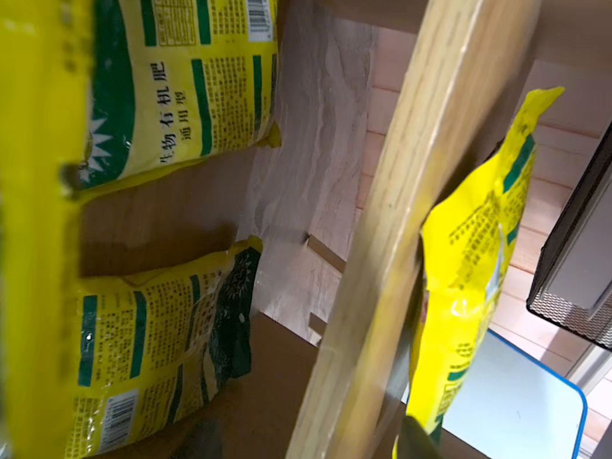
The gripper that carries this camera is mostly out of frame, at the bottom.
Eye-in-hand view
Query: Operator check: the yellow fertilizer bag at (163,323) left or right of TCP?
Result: left
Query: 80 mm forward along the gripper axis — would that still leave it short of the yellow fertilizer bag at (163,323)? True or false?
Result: True.
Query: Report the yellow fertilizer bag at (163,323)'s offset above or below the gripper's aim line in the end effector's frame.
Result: Down: 63 mm.
